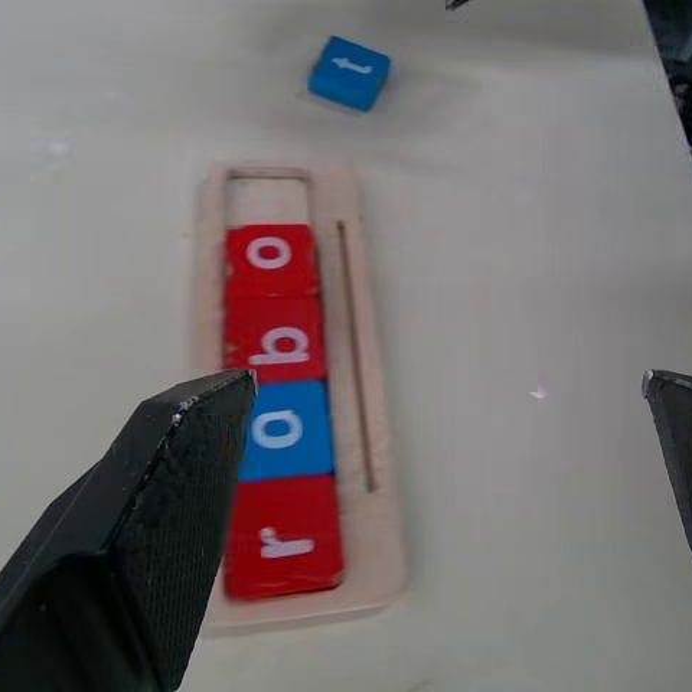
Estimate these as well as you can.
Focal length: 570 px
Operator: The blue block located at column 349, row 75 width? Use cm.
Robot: about 2.9 centimetres
